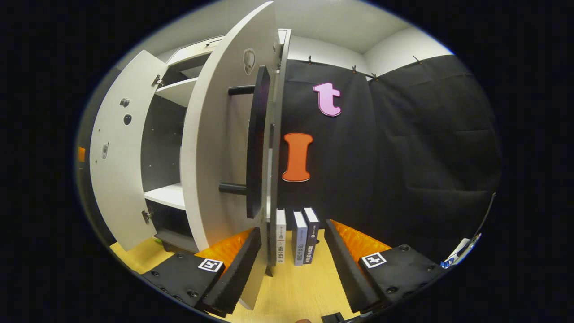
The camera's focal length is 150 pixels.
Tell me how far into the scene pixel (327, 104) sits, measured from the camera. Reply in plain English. Pixel (327, 104) sits about 77.8 cm away.
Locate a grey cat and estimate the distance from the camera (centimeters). I can't tell, because I don't see any grey cat.
